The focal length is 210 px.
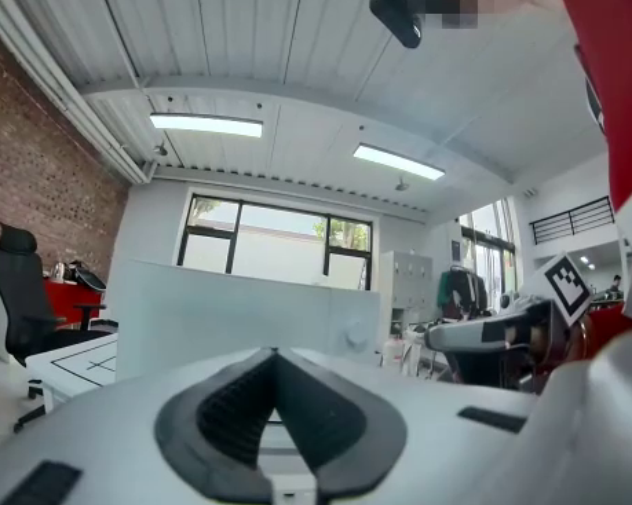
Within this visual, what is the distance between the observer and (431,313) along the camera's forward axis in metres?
3.934

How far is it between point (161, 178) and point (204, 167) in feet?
2.608

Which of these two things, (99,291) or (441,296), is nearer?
(99,291)

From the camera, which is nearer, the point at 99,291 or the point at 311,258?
the point at 99,291

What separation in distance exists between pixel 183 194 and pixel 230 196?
0.789 meters

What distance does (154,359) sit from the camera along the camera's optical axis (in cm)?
24.7

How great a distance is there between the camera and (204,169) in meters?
2.905

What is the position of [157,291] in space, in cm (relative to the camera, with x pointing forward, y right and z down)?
(26.9, -25.0, 6.4)

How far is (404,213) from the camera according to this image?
4022mm

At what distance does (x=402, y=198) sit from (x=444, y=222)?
0.944 meters

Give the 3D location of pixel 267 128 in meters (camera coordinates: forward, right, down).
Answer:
(2.161, -0.513, -1.455)

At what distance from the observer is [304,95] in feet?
5.272

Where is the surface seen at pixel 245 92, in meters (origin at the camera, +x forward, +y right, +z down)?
(1.455, -0.544, -1.391)

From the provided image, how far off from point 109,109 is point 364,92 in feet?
9.339

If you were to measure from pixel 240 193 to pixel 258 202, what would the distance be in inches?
14.95

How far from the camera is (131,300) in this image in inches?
9.74

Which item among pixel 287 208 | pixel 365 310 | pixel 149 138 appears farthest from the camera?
pixel 287 208

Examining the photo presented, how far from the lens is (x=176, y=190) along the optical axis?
9.260 feet

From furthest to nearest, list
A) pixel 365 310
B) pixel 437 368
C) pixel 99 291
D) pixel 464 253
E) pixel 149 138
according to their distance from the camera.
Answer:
pixel 464 253
pixel 149 138
pixel 99 291
pixel 437 368
pixel 365 310

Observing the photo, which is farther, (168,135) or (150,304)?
(168,135)

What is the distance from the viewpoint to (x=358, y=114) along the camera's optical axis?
173.9 cm

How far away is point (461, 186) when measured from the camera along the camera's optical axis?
3111 millimetres

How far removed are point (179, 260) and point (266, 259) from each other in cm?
144.3
